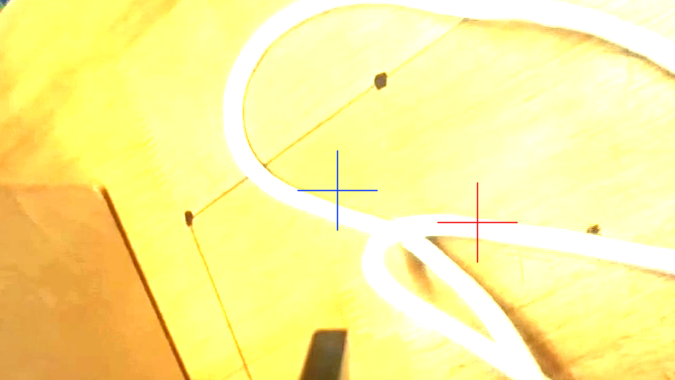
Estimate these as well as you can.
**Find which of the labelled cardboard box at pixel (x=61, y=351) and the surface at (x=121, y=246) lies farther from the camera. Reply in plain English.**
The surface at (x=121, y=246) is the farther one.

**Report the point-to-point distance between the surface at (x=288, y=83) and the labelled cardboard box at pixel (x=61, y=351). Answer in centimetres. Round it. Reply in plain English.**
12 cm or so.

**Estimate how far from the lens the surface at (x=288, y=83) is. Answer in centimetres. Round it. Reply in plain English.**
It's about 27 cm away.

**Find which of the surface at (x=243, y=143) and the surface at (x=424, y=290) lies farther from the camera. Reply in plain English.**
The surface at (x=243, y=143) lies farther out.

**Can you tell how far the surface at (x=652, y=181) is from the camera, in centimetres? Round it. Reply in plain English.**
Estimated at 20 cm.

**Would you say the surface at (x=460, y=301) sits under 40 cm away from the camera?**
Yes

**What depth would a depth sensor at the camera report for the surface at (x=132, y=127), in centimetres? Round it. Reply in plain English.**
Approximately 32 cm.

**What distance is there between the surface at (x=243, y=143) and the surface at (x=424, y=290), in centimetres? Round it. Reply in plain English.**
They're about 9 cm apart.

